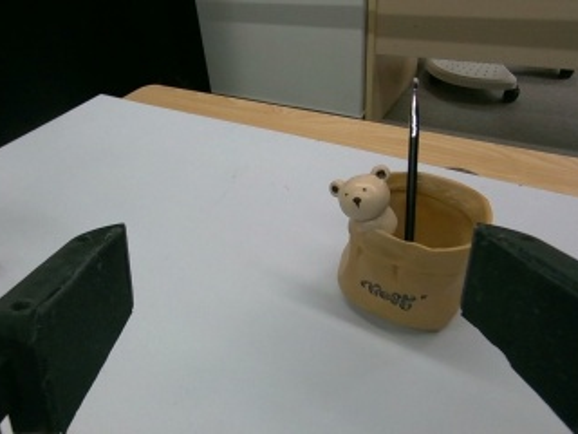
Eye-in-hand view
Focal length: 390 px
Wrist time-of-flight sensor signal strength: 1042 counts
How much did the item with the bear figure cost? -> Can't tell from the photo.
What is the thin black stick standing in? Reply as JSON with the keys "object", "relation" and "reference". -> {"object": "thin black stick", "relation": "in", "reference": "tan container with a bear figure"}
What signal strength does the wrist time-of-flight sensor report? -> 1042 counts
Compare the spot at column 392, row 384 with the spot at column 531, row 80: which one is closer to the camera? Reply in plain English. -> The spot at column 392, row 384 is nearer.
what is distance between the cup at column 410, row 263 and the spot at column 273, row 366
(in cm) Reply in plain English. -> About 10.6 cm.
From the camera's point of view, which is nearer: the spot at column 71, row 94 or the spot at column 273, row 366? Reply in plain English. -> the spot at column 273, row 366
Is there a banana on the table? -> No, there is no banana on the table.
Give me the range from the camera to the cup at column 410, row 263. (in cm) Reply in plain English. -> It's about 21.7 cm away.
